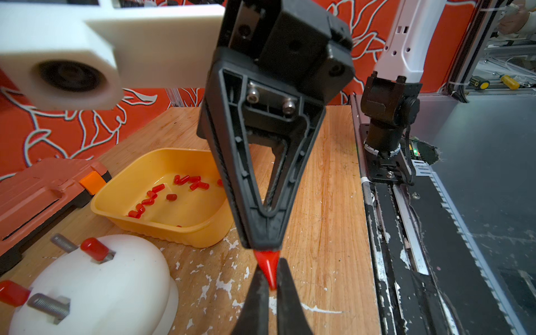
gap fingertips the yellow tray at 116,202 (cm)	37.4
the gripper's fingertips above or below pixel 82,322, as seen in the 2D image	above
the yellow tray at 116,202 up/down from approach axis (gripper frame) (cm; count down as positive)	12.7
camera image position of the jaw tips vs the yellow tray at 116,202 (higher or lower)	lower
